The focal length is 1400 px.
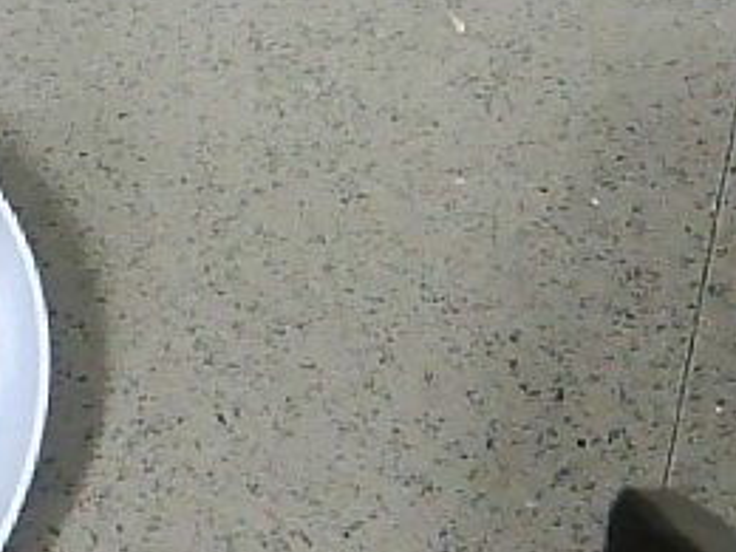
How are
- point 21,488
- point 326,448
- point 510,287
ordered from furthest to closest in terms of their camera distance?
point 510,287, point 326,448, point 21,488

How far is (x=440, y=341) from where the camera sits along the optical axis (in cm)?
42.0

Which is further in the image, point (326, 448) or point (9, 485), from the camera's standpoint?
point (326, 448)

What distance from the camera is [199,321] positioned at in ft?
1.375

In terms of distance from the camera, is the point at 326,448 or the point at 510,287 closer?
the point at 326,448

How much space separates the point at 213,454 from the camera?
0.399m

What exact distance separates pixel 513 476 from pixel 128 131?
165mm

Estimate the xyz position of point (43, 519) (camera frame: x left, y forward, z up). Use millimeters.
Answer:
(91, 388, -69)

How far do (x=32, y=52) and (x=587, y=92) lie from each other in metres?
0.185

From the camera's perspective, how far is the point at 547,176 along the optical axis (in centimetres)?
44.8

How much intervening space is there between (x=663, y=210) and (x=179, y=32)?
16.8 centimetres

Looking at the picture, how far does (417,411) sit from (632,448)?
60 millimetres

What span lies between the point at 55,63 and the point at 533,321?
18.0 cm

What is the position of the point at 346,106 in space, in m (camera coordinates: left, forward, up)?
(0.007, 0.458, 0.056)

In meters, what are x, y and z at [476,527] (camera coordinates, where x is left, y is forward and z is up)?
(-0.029, 0.392, -0.069)

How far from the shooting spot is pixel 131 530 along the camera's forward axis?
0.387m

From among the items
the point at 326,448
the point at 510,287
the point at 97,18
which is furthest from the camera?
the point at 97,18

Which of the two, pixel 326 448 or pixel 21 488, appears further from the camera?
pixel 326 448

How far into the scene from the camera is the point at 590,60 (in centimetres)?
47.0

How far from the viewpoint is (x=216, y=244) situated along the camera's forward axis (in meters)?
0.432

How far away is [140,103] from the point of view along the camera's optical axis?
0.456 m

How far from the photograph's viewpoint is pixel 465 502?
0.396 m

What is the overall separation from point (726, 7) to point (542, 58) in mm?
65
